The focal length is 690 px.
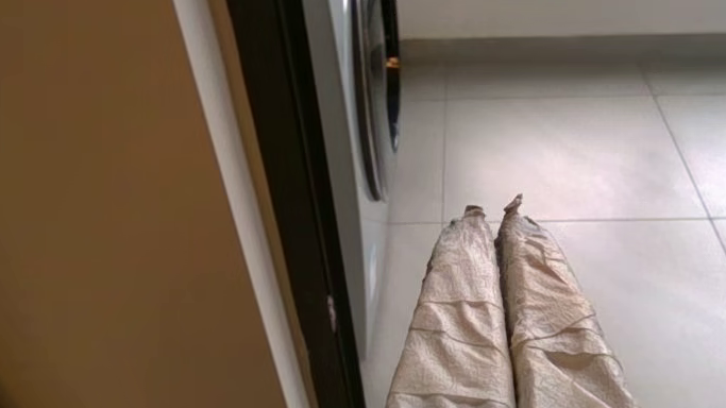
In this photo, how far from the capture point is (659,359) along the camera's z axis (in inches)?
47.54

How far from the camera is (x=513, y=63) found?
7.224 feet

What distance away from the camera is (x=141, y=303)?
25.23 inches

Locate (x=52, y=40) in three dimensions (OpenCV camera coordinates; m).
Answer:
(-0.207, -0.108, 0.501)

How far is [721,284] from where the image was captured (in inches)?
52.81

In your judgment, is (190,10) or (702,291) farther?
(702,291)

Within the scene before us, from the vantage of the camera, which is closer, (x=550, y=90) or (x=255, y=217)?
(x=255, y=217)

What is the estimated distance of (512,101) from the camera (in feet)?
6.66

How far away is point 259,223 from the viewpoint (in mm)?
657

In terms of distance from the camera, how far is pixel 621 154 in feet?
5.78

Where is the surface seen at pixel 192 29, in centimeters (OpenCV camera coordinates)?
(-11.7, -12.0, 51.0)

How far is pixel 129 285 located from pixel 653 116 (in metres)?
1.65

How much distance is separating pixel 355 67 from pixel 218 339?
521 mm

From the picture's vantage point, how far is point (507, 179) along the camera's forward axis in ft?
5.69

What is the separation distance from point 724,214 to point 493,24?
3.279ft

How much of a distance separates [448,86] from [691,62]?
756mm

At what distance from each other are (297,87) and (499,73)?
1662 mm

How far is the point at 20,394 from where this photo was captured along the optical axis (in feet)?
2.46

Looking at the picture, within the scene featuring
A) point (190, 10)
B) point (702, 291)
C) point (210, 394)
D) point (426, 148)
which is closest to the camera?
point (190, 10)

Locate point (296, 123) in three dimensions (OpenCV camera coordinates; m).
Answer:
(-0.056, -0.068, 0.616)

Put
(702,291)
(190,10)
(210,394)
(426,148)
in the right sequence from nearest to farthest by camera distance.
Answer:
(190,10) < (210,394) < (702,291) < (426,148)

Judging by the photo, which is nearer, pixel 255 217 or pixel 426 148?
pixel 255 217

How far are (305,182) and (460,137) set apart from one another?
132.5cm
